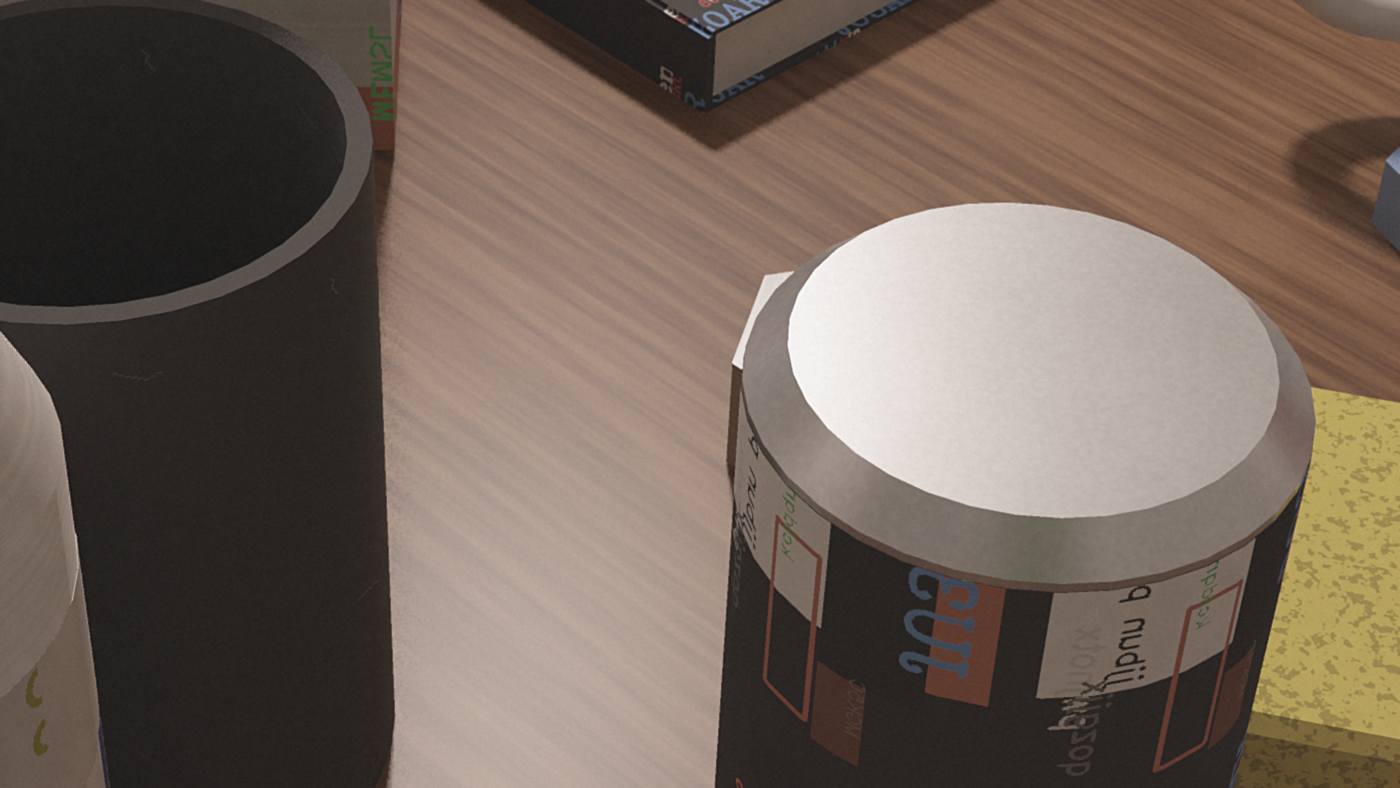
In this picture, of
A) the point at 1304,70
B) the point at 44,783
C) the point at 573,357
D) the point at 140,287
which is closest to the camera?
the point at 44,783

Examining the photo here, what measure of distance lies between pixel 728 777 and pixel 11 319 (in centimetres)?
9.4

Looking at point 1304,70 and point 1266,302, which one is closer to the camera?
point 1266,302

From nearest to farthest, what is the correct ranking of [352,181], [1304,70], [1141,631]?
[1141,631]
[352,181]
[1304,70]

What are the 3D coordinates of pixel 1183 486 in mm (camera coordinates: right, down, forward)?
(42, 8, 255)

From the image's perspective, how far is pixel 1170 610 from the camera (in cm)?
25.6

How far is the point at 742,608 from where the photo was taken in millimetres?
279

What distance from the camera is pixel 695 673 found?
420 mm

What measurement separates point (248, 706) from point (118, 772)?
0.018 m

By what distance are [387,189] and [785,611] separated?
251mm

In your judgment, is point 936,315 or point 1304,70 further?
point 1304,70

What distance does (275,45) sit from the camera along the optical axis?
0.363 meters

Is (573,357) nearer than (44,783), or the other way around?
(44,783)

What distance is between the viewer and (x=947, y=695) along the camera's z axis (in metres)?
0.261

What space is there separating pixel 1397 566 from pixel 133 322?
169 mm

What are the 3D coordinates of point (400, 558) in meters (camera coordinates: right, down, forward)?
(-0.045, 0.025, 0.436)

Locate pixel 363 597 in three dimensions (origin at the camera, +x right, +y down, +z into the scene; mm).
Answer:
(-43, 26, 377)

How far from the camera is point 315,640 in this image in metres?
0.369

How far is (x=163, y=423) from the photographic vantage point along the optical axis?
332 mm

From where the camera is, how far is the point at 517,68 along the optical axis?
535 mm

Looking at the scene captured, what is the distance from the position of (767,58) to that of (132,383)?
0.230 m

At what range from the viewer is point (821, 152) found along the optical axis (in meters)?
0.519

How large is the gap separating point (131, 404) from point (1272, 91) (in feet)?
0.908
